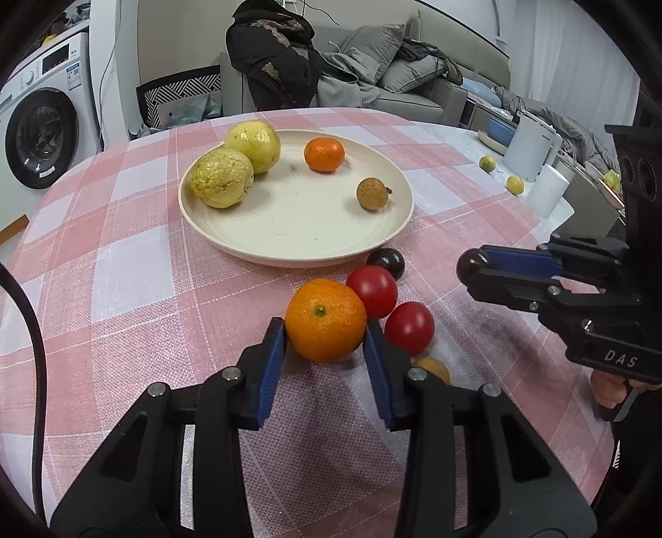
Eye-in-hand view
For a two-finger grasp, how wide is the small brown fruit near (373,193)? Around 2.7 centimeters across.
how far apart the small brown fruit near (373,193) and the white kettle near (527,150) Roughly 81.0 centimeters.
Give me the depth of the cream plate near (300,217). That's 20.1 centimeters.
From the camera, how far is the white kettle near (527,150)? The depth is 58.8 centimeters.
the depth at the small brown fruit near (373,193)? Depth: 20.0 centimeters.
